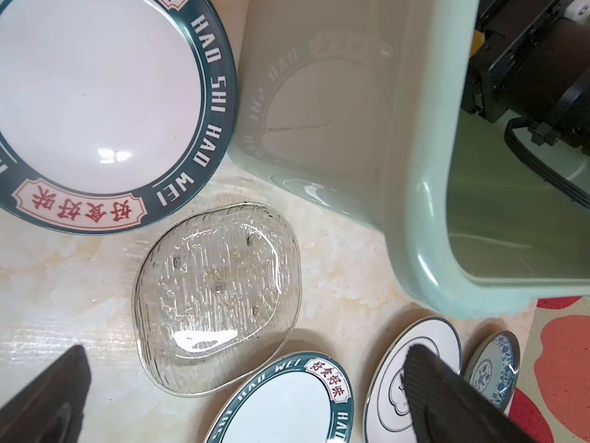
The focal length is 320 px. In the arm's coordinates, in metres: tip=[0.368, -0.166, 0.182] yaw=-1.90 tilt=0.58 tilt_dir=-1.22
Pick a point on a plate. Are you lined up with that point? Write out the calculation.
Plate: pixel (76, 68)
Spot straight below the gripper: (145, 227)
Error right in the picture: about -0.038 m
Error up in the picture: about 0.101 m
Picture right, in the arm's axes = (cos(yaw), sin(yaw)) = (cos(-1.90), sin(-1.90)) = (-0.323, -0.946)
Picture up, in the arm's axes = (-sin(yaw), cos(yaw)) = (0.946, -0.323)
Move = error right * picture right + error up * picture up = -0.038 * (-0.323, -0.946) + 0.101 * (0.946, -0.323) = (0.108, 0.003) m
Target = tip + move = (0.368, -0.166) + (0.108, 0.003) = (0.476, -0.163) m
Length of the move = sqrt(0.108^2 + 0.003^2) = 0.108 m
Lined up (within 0.02 m)? 0.108 >= 0.02, so no
